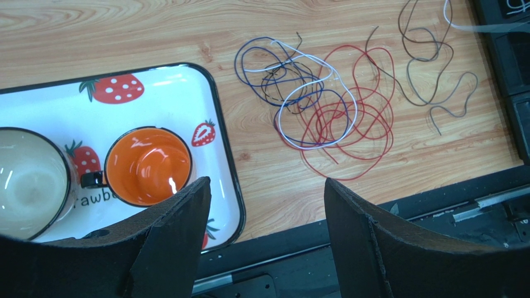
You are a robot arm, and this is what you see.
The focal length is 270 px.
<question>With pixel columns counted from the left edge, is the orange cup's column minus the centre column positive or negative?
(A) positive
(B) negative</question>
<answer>(B) negative</answer>
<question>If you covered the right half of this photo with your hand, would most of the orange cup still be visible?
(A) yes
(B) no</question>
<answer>(A) yes</answer>
